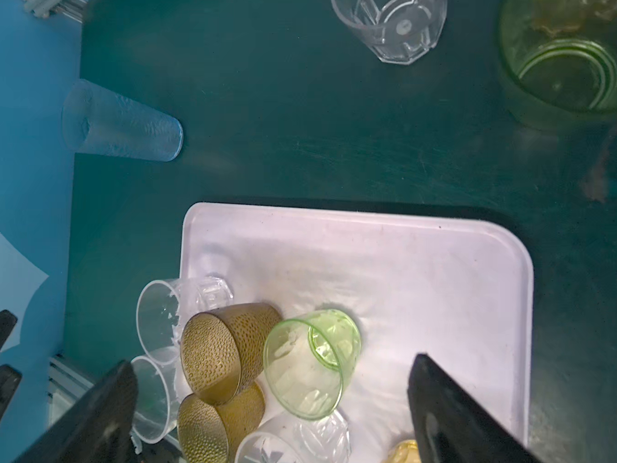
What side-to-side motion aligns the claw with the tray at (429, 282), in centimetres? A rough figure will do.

Right by 15 centimeters.

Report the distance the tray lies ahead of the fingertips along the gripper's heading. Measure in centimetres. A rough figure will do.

15 centimeters.

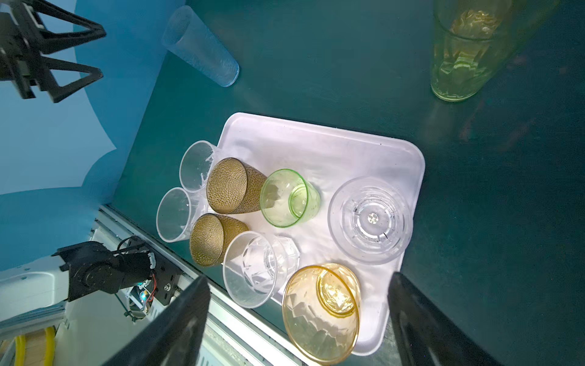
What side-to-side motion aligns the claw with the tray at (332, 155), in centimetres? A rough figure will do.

Right by 7 centimeters.

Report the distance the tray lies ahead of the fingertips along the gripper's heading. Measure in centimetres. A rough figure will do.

25 centimeters.

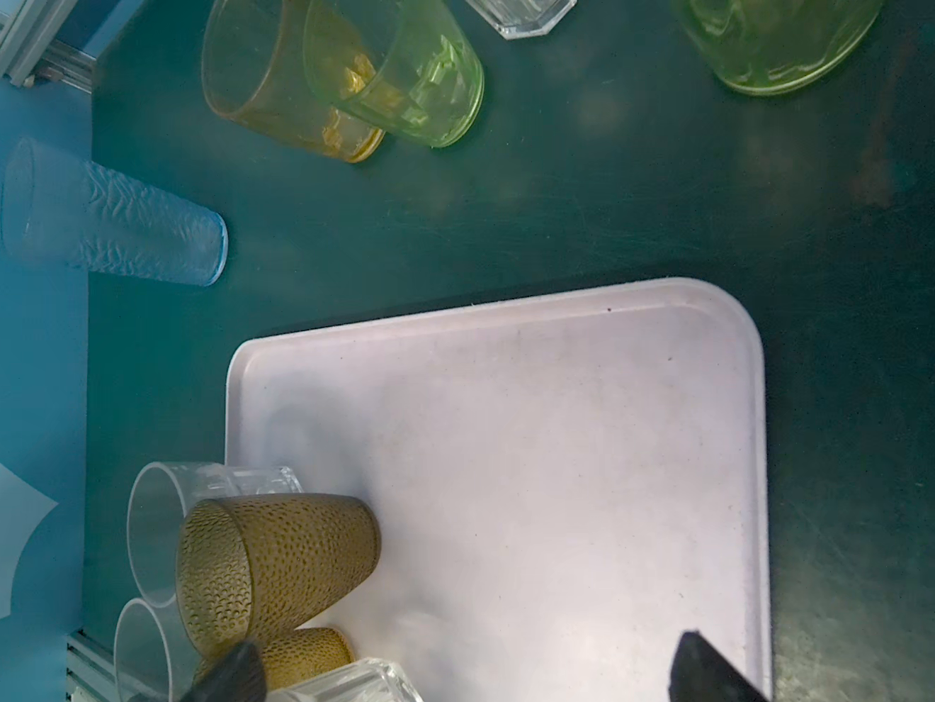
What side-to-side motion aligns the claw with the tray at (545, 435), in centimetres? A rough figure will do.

Right by 5 centimeters.

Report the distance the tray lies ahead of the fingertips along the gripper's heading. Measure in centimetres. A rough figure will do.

15 centimeters.

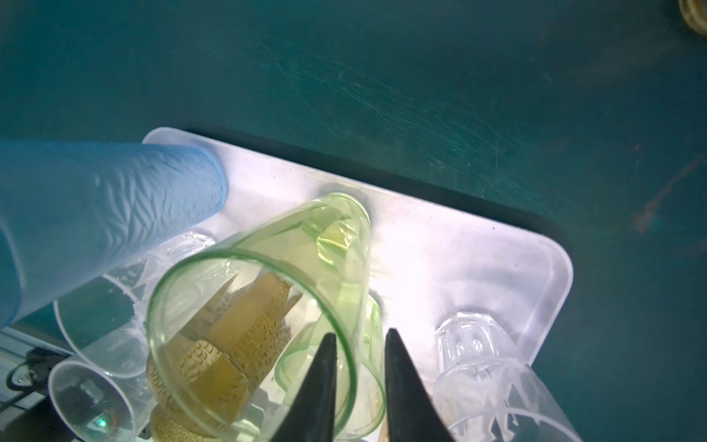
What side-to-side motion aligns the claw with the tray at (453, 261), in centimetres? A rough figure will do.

Right by 9 centimeters.

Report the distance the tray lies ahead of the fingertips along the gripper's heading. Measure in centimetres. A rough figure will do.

10 centimeters.

